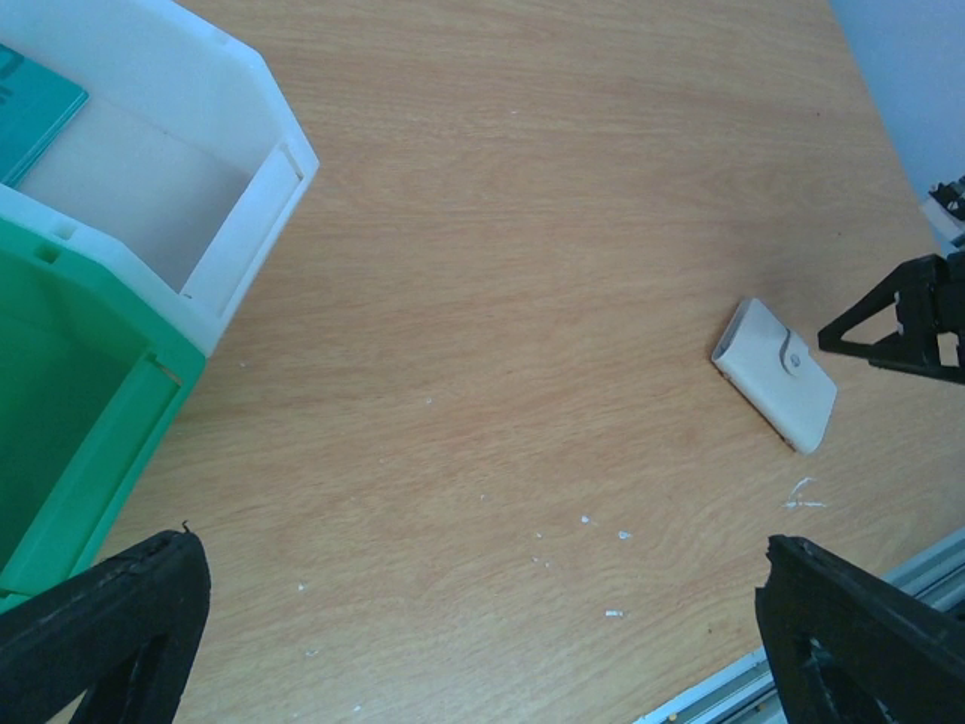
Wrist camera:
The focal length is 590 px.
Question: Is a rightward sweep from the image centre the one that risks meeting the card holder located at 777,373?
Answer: yes

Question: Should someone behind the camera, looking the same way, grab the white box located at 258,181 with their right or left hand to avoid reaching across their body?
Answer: left

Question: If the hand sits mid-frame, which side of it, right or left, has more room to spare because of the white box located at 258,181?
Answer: right

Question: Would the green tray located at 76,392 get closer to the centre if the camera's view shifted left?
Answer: yes

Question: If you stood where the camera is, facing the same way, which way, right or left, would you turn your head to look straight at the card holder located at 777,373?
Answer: right

